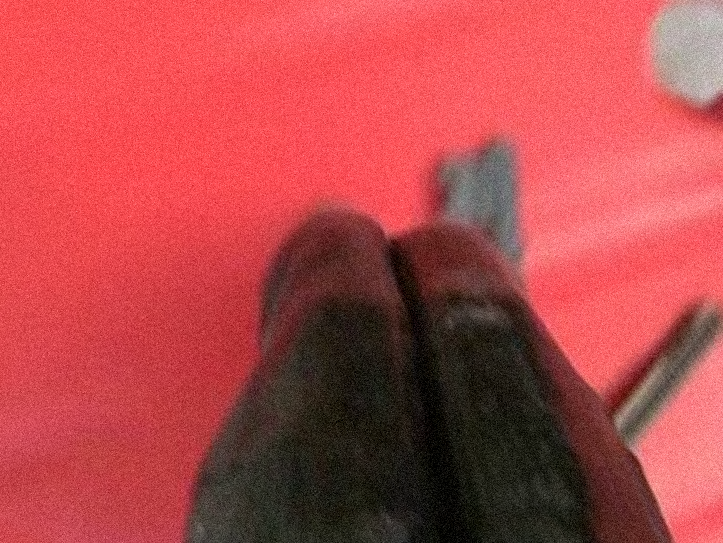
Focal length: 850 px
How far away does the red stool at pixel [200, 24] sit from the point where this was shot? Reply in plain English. From where the picture was taken, the red stool at pixel [200, 24] is about 13.4cm away.
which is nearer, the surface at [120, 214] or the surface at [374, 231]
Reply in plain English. In this photo, of the surface at [120, 214] and the surface at [374, 231], the one closer to the camera is the surface at [374, 231].
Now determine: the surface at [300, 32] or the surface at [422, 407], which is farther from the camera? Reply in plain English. Measured from the camera, the farther of the surface at [300, 32] and the surface at [422, 407] is the surface at [300, 32].
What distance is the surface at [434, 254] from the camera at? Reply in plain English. The surface at [434, 254] lies at roughly 8.1cm from the camera.
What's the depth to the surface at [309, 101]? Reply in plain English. The surface at [309, 101] is at a depth of 13.8cm.
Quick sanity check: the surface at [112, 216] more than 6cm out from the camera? Yes
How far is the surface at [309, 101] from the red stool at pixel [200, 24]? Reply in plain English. Between the surface at [309, 101] and the red stool at pixel [200, 24], the distance is 2.2cm.
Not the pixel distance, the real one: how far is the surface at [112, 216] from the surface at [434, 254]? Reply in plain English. The direct distance between the surface at [112, 216] and the surface at [434, 254] works out to 7.1cm.
